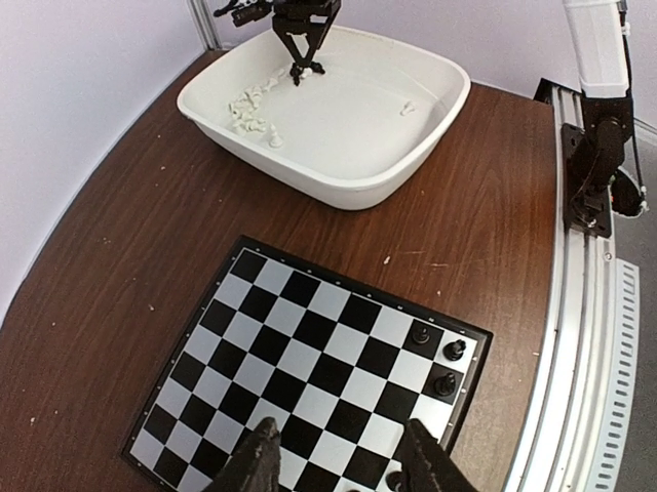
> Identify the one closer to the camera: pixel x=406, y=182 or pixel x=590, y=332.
Pixel x=590, y=332.
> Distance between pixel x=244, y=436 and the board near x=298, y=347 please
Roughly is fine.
4 in.
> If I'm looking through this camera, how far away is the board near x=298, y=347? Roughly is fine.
12 in.
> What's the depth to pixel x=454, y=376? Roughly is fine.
10 in.
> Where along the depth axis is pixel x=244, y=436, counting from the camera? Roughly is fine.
11 in.
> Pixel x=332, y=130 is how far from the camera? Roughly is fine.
18 in.
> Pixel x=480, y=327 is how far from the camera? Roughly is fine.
12 in.
